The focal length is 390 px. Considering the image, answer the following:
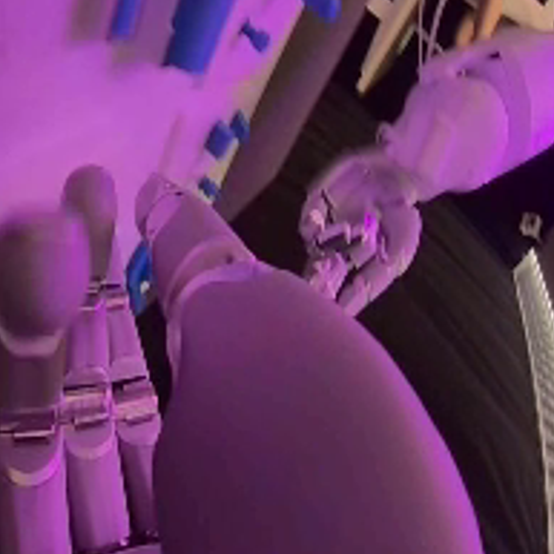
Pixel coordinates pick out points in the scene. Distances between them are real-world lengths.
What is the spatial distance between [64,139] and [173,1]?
0.071m

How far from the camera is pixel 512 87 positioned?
35.6 centimetres

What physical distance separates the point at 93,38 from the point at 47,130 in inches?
1.49

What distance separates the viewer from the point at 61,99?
0.465 ft

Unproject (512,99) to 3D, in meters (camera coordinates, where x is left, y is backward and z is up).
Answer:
(-0.247, -0.357, 0.146)

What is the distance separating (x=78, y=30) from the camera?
0.128m

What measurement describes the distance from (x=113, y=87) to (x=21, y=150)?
0.056 metres

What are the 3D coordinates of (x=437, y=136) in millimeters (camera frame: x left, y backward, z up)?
(-159, -362, 109)

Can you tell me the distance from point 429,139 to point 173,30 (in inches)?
11.21

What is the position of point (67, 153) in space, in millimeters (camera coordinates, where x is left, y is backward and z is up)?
(100, -167, 50)

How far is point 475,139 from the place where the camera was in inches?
14.12

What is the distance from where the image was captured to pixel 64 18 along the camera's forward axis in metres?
0.118

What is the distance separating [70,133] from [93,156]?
0.028 meters

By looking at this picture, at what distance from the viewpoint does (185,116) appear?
26.4 cm

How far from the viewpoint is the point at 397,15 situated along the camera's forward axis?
1538 mm

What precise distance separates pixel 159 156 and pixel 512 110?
34.8 centimetres

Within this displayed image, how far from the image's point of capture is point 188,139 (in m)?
0.292

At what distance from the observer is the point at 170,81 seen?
0.719 feet
